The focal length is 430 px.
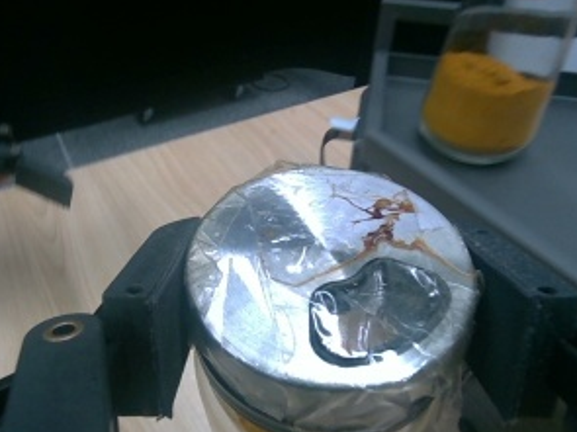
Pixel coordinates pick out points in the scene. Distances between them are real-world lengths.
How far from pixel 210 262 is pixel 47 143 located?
169.2 centimetres

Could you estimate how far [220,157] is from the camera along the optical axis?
47.9 cm

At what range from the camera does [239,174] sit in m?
0.452

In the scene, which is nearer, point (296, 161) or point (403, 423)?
point (403, 423)

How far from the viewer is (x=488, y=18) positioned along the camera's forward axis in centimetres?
19.7

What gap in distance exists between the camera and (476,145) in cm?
23.0

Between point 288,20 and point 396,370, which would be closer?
point 396,370

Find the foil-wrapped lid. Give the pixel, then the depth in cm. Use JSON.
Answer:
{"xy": [333, 278], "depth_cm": 7.7}

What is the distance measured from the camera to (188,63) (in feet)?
4.702

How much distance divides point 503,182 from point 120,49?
1319mm

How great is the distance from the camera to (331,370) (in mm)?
65

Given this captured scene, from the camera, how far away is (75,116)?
4.273ft

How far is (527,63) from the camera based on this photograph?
0.202 m

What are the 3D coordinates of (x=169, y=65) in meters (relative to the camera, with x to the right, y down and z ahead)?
(-0.394, -0.497, 1.398)

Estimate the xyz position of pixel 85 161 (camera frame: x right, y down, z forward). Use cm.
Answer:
(-70.0, -18.8, 144.9)

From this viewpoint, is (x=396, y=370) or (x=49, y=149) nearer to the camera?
(x=396, y=370)

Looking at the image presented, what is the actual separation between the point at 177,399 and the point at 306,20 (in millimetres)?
1562

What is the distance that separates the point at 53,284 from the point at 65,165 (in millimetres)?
1255
